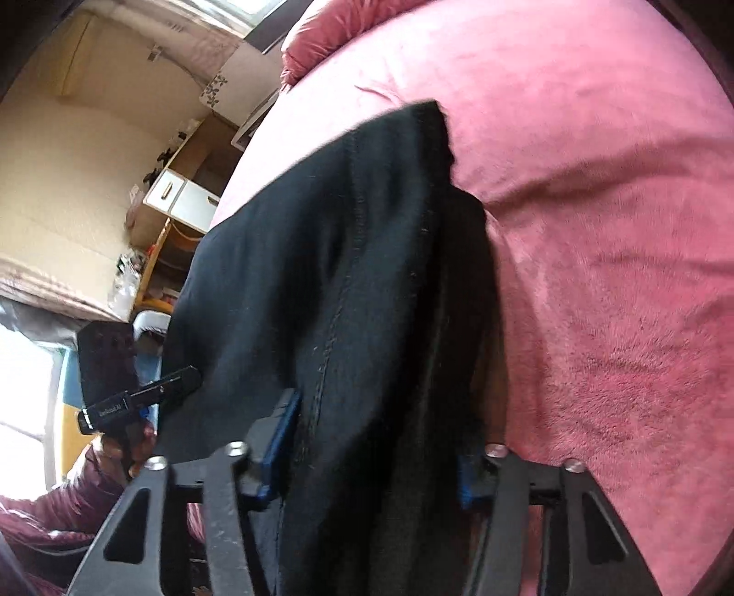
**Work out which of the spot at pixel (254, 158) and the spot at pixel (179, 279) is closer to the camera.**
spot at pixel (254, 158)

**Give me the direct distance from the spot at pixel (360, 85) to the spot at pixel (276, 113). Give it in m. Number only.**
0.445

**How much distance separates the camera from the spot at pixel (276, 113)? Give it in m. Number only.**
0.558

